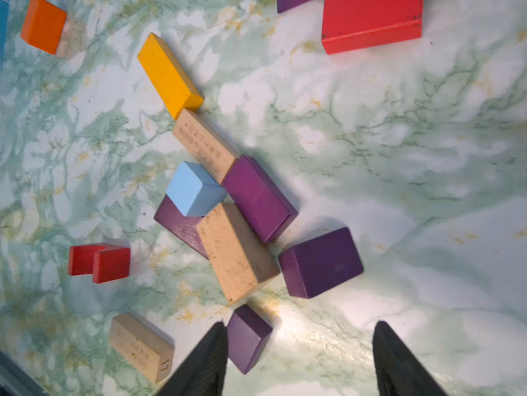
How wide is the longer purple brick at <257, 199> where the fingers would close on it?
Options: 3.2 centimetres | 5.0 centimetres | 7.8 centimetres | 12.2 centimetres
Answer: 3.2 centimetres
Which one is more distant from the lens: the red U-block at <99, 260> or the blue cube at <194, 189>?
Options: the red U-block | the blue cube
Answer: the red U-block
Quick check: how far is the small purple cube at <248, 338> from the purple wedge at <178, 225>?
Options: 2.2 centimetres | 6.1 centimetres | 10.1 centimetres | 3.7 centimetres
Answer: 10.1 centimetres
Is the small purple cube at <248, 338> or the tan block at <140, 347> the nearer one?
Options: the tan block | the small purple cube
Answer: the small purple cube
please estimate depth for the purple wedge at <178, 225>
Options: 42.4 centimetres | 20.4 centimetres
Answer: 20.4 centimetres
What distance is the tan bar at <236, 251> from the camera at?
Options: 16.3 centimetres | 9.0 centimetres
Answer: 16.3 centimetres
